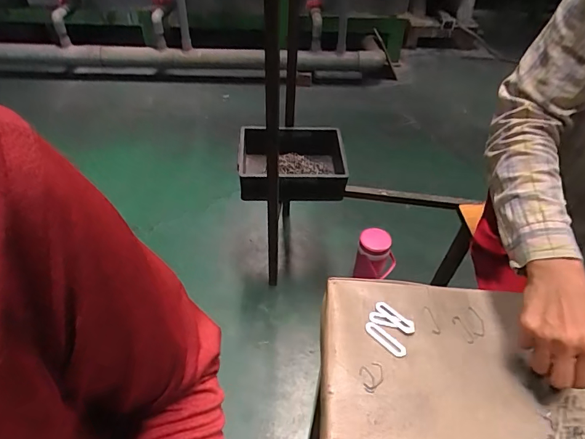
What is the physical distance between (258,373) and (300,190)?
605 mm

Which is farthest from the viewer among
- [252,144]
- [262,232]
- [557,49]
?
[262,232]

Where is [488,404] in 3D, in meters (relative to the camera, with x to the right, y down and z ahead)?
(0.211, 0.198, 0.443)

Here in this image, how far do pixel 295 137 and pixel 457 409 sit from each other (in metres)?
1.11

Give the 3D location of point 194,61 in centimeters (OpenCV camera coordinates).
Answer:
(-59.6, -96.1, 251.9)

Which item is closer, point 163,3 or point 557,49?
point 557,49

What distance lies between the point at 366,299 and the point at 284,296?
994 millimetres

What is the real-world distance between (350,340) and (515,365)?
19.2cm

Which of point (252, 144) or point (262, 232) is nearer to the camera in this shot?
point (252, 144)

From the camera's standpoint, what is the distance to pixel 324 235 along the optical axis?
5.690 feet

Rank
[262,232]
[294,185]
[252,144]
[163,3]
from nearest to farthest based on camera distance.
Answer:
[294,185], [252,144], [262,232], [163,3]

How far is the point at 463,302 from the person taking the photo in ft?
1.74

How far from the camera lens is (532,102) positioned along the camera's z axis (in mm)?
535

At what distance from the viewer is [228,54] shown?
2.40 metres

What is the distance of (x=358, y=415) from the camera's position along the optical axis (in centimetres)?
43.0

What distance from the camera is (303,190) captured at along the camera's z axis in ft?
4.24

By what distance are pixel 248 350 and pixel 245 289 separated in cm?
25.3

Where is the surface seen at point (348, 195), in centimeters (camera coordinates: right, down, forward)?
(19.5, -8.4, 142.3)

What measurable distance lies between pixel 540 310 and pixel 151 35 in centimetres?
267.6

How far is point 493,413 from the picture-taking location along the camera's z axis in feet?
1.43

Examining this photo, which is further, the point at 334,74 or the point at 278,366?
the point at 334,74

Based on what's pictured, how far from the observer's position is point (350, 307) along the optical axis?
0.53 meters

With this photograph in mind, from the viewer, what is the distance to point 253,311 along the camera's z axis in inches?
58.17
